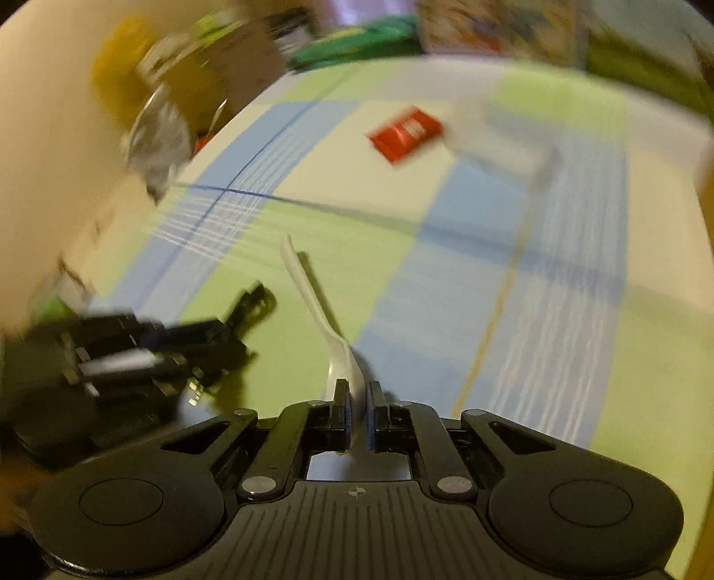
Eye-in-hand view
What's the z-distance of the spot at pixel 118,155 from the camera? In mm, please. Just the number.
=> 1176
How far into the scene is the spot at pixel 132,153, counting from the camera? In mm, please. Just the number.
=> 821
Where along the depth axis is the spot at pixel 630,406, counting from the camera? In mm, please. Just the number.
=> 124
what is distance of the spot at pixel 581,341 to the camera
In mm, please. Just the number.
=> 150
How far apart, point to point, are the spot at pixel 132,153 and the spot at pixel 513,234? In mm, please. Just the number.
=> 1126
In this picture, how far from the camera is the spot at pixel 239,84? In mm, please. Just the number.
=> 894
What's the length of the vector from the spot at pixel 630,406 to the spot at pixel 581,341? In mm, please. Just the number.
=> 47
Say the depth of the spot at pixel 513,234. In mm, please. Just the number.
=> 193
